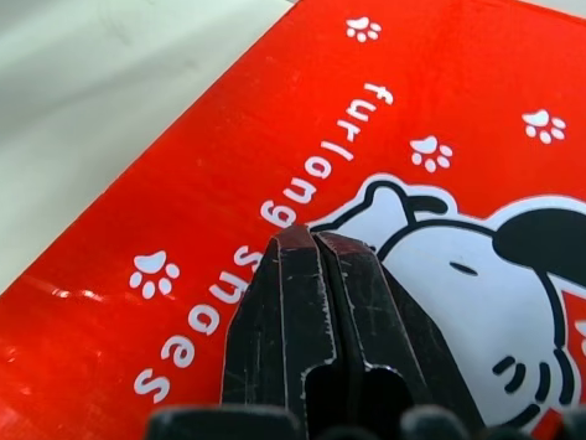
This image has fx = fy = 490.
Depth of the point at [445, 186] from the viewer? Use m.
0.121
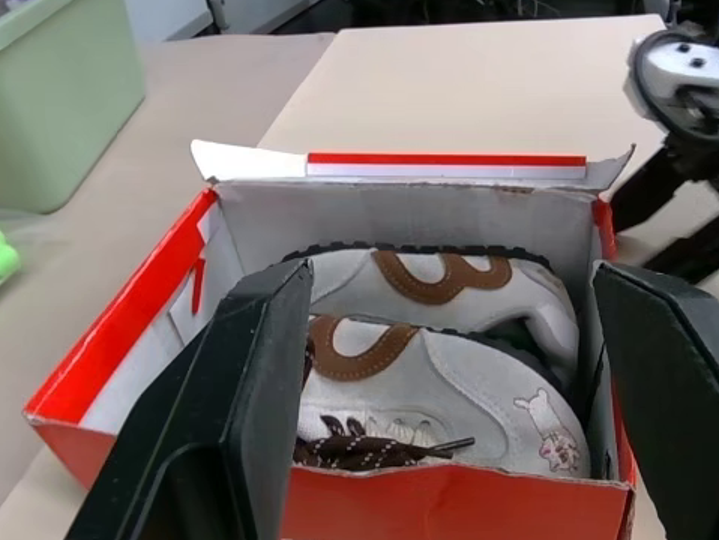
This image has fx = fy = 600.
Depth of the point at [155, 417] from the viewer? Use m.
0.065
